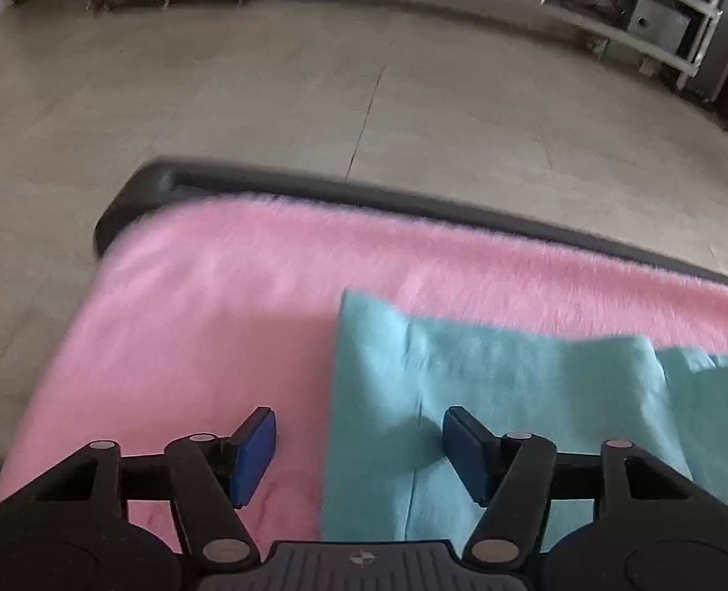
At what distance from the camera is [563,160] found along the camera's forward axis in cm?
106.0

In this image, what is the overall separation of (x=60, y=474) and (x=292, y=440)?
0.276 feet

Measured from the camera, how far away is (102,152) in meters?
0.899

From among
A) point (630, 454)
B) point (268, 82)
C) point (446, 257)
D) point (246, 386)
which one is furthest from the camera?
point (268, 82)

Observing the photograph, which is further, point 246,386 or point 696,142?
point 696,142

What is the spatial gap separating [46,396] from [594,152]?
1311mm

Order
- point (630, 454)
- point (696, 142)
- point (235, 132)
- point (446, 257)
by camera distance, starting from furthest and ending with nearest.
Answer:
point (696, 142), point (235, 132), point (446, 257), point (630, 454)

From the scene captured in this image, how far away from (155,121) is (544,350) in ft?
3.573

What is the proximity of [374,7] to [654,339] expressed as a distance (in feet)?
6.226

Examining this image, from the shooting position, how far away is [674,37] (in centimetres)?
144.0

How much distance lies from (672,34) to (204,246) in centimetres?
219.7

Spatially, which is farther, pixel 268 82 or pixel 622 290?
pixel 268 82

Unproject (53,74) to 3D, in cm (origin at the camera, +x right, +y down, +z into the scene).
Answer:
(-105.5, -76.3, 117.3)

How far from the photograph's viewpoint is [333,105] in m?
1.079

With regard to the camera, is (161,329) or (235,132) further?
(235,132)

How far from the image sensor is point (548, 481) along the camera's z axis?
0.259 feet

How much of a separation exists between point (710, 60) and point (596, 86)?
2.451ft

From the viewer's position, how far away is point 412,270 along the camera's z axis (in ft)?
0.640

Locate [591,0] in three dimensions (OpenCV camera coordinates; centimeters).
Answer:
(100.3, -131.4, 154.8)

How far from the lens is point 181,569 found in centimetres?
5.3

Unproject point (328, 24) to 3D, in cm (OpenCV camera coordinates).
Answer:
(-12.6, -97.9, 145.6)

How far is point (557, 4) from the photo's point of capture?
1495mm

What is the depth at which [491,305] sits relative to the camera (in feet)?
0.619
